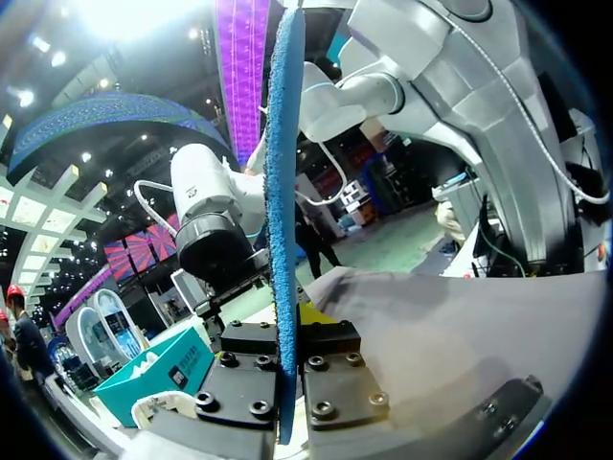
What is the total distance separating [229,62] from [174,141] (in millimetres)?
2481

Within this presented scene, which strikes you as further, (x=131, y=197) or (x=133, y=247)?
(x=133, y=247)

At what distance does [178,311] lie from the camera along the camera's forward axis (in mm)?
5536

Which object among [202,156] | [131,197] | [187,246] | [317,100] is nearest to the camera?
[187,246]

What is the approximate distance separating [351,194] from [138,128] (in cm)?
600.8

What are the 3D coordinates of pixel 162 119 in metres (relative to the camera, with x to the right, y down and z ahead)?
(-2.920, -2.344, 3.104)

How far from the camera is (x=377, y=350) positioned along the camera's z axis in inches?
10.46

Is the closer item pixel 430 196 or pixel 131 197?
pixel 430 196

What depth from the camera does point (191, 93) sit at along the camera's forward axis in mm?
3399

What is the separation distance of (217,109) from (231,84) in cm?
121.0

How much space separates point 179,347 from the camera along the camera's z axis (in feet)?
1.414

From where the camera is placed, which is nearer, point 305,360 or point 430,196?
point 305,360

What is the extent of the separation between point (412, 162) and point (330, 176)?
9.553 ft

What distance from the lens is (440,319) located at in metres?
0.231

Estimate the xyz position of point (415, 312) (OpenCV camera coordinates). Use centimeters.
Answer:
(20.2, 14.6, 29.1)

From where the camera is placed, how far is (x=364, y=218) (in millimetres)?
5770

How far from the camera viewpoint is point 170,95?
3065 mm

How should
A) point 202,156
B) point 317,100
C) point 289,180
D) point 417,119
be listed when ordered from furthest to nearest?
point 417,119 → point 317,100 → point 202,156 → point 289,180

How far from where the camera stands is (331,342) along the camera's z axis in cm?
7.3

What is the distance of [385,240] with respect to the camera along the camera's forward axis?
11.797 feet

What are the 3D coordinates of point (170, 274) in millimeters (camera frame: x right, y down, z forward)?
(-4338, 1517, 5736)

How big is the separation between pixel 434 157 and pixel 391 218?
4312 mm

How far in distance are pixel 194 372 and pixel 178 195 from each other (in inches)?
19.48
